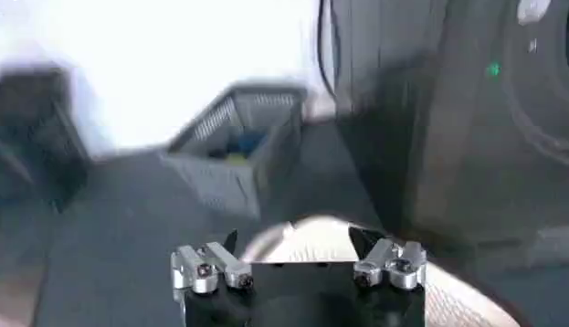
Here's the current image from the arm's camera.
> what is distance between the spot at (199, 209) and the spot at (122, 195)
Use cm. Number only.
35.1
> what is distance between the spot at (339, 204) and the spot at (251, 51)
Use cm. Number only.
63.4
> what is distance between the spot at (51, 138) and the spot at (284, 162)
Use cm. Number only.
83.4
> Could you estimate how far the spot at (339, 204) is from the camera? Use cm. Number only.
85.2
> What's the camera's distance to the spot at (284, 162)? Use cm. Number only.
94.1
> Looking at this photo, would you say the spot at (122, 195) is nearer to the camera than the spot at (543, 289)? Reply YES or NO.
NO.
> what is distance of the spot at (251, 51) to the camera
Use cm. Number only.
109.2
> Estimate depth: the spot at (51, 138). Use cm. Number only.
105.2
